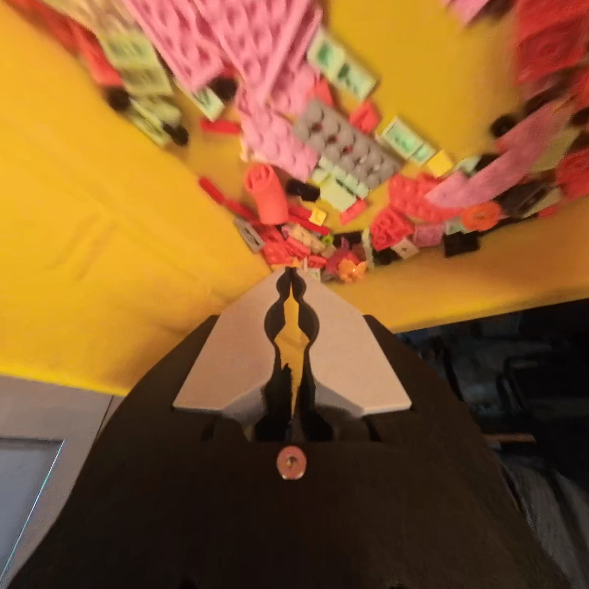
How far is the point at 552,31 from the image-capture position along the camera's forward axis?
0.240 ft

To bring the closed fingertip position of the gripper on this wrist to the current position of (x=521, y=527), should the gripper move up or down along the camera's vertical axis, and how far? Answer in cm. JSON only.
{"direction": "down", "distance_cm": 5.8}

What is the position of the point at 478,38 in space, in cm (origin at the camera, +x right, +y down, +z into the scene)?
(6.0, -8.4, 8.1)

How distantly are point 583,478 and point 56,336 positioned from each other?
5.908ft

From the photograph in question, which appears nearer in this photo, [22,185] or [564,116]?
[22,185]

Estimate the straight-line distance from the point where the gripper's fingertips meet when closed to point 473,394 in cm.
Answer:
223.0

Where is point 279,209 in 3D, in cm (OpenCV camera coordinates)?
(-0.7, -4.2, 12.2)

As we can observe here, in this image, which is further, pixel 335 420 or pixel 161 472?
pixel 335 420

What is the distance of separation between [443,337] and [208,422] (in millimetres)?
1965

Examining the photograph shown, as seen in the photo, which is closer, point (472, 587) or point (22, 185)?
point (472, 587)

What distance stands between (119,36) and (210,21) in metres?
0.031

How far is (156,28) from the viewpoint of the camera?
0.247 feet

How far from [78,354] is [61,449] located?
8.807 ft

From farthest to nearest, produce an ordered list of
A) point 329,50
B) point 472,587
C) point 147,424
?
point 329,50 → point 147,424 → point 472,587

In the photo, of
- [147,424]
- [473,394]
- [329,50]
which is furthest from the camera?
[473,394]

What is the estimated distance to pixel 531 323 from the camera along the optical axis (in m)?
0.403

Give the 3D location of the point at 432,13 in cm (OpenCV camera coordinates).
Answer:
(4.2, -8.7, 7.6)

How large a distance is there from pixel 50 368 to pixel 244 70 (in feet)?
0.352

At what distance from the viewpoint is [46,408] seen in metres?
1.838

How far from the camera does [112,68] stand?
84 mm

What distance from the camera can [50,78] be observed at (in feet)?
0.259

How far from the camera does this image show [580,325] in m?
0.384

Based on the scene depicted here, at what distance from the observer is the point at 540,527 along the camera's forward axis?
215 millimetres

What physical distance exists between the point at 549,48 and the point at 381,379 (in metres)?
0.113

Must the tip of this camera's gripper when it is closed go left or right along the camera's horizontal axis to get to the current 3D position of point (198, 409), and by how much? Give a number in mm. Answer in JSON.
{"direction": "left", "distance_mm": 25}

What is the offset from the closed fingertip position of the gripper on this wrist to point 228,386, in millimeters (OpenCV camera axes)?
(-19, 41, -83)

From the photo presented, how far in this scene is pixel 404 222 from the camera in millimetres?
138
